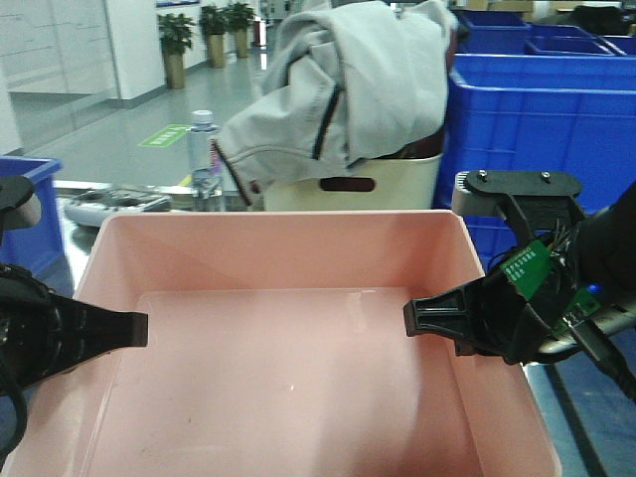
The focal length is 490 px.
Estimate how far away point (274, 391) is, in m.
0.42
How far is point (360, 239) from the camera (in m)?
0.47
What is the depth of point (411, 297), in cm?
50.3
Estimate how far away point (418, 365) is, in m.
0.44
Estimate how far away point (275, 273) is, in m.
0.49
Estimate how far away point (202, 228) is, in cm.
44.7
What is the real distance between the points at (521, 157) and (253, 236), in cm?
38.5
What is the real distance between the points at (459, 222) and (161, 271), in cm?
28.9
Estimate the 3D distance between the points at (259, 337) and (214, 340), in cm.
4.3
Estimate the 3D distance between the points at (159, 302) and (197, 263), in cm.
6.0
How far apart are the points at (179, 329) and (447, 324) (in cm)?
26.7
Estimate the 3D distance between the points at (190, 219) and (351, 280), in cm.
17.2
